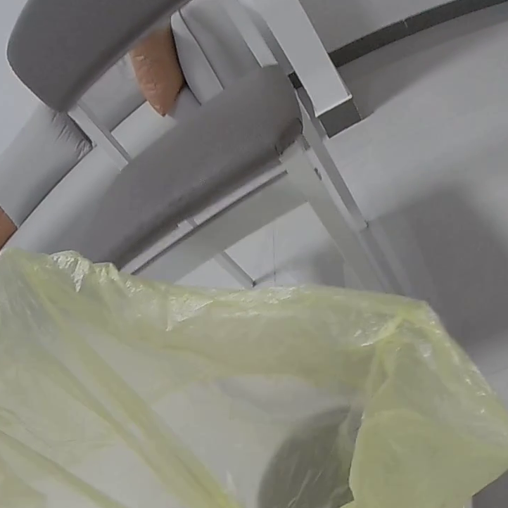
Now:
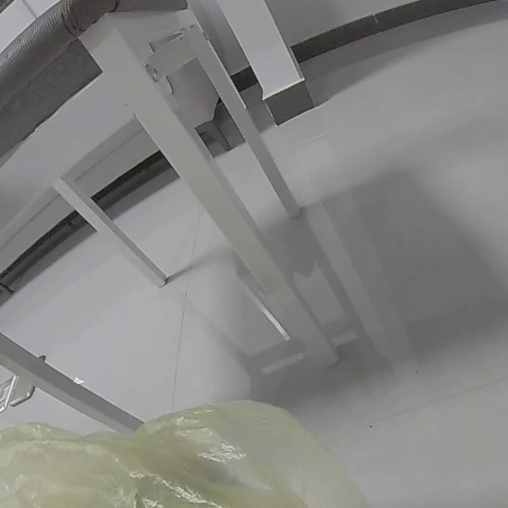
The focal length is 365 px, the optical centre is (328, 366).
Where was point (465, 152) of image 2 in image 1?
[501, 171]
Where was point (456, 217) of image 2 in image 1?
[496, 232]
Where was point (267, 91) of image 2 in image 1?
[319, 108]
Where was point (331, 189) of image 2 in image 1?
[390, 204]
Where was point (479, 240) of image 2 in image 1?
out of view
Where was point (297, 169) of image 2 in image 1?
[356, 186]
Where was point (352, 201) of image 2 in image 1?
[410, 216]
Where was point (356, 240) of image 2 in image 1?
[418, 251]
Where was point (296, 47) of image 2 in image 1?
[334, 54]
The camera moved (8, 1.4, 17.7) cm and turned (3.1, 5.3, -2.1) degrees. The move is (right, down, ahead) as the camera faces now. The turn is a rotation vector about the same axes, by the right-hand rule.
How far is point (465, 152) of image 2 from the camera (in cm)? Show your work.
Same point in image 1: (501, 171)
Lens distortion: too large to triangulate
Depth by eye: about 60.8 cm
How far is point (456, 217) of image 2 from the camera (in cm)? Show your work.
Same point in image 1: (496, 232)
Lens distortion: too large to triangulate
Depth by eye: about 52.6 cm
